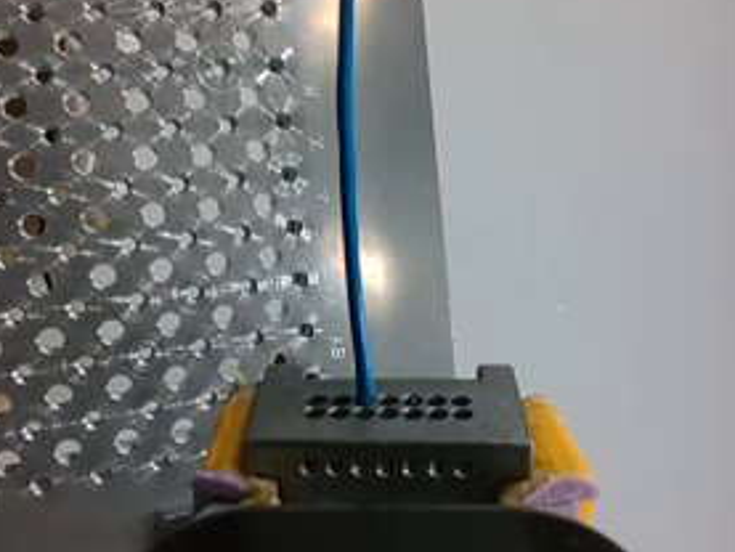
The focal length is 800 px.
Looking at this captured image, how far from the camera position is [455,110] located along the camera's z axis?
41.09 inches

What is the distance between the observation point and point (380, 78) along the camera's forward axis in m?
0.31

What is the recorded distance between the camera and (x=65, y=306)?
0.921ft

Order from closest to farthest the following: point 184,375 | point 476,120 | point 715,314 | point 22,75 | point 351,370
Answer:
point 22,75 < point 184,375 < point 351,370 < point 476,120 < point 715,314

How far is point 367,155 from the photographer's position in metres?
0.31

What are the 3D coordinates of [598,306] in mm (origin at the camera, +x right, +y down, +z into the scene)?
(328, 43, 1128)

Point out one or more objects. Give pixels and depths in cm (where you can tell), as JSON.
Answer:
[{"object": "black rectangular many-holed plastic connector", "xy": [386, 431]}, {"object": "perforated metal worktop", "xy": [14, 226], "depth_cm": 27.4}, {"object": "thin blue cable", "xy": [348, 200]}]

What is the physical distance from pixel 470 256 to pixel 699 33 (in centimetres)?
47.6

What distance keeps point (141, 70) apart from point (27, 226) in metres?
0.07

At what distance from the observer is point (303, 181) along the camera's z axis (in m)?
0.30

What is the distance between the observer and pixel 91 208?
282 mm

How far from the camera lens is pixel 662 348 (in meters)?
1.17

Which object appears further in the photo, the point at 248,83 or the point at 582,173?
the point at 582,173

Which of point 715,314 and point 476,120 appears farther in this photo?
point 715,314

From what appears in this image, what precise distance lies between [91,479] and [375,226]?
0.14 meters

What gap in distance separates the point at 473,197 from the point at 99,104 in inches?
32.00

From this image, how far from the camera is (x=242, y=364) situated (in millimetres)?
301

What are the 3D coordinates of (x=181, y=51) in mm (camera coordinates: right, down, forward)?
(-66, -79, 288)
